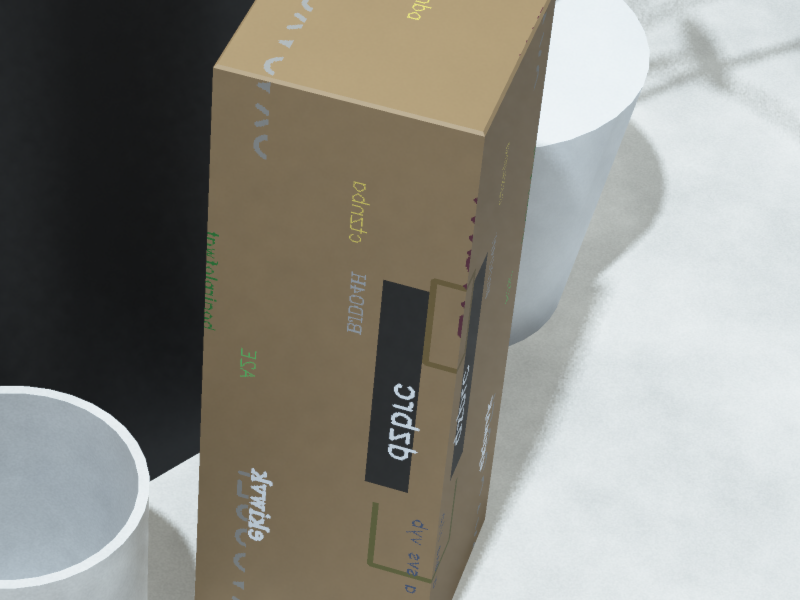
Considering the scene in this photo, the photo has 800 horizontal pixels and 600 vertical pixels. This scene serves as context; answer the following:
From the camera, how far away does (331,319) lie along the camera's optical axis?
0.737 metres

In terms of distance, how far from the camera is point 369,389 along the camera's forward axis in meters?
0.749

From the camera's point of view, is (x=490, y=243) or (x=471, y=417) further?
(x=471, y=417)

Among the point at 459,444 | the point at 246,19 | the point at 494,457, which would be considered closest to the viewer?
the point at 246,19

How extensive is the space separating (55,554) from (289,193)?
0.546ft

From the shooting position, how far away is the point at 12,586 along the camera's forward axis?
0.722 meters

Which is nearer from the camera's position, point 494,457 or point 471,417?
point 471,417

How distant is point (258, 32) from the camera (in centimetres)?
70.5

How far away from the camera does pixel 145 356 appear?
83.3cm

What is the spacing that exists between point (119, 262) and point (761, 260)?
276mm

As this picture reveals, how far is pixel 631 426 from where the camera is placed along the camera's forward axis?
2.977ft

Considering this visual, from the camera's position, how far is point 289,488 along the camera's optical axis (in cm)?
78.4

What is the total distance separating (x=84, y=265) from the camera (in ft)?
2.583

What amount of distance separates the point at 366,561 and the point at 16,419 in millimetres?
109

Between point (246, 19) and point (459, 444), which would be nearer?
point (246, 19)

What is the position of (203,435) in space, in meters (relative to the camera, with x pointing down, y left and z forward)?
(0.039, 0.056, 0.781)

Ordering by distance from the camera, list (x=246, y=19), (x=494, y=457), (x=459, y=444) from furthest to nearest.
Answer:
(x=494, y=457), (x=459, y=444), (x=246, y=19)

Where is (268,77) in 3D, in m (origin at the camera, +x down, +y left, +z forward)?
(-0.056, 0.033, 0.691)

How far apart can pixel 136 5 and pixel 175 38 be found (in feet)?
0.074

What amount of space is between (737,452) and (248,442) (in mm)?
199

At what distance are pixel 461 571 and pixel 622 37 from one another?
0.606ft

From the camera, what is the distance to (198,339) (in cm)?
84.8

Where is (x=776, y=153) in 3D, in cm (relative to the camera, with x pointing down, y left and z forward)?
(-5.5, -14.1, 102.2)
